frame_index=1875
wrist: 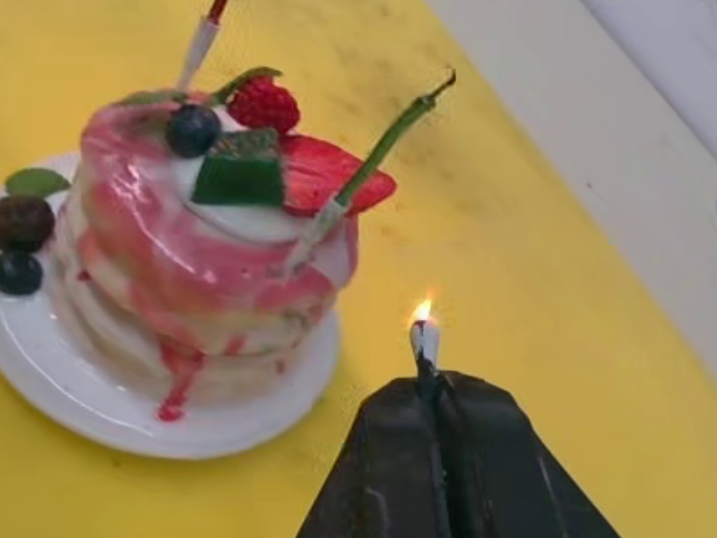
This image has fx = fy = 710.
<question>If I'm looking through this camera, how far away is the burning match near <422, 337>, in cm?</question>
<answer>11.8</answer>
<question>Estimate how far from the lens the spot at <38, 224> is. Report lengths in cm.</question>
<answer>21.1</answer>
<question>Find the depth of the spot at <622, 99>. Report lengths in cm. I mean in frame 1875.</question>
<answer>62.7</answer>
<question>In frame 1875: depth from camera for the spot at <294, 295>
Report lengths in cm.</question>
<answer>18.7</answer>
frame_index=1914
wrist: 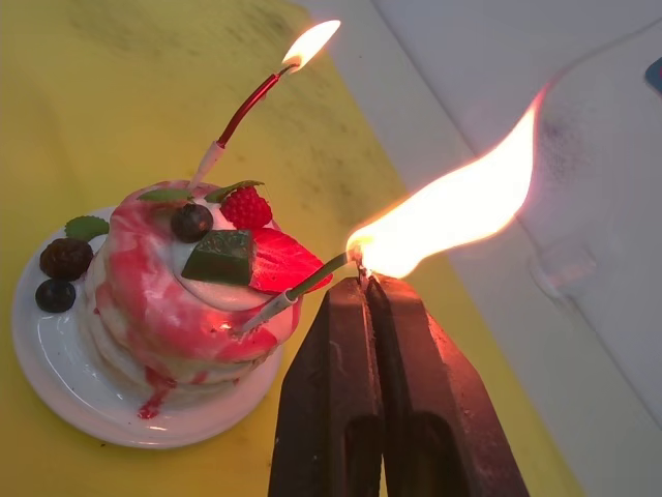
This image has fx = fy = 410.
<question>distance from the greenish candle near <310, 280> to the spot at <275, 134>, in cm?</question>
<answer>25.3</answer>
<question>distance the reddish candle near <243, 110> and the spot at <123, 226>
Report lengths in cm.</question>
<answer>6.1</answer>
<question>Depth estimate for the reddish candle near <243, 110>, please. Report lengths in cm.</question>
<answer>15.3</answer>
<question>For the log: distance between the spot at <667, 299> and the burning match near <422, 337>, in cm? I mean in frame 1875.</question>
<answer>39.3</answer>
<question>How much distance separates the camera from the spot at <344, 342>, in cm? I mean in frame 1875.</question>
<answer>27.2</answer>
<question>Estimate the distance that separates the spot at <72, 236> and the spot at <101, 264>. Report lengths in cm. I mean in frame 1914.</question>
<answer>4.8</answer>
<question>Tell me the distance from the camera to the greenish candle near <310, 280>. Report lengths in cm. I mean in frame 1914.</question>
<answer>12.5</answer>
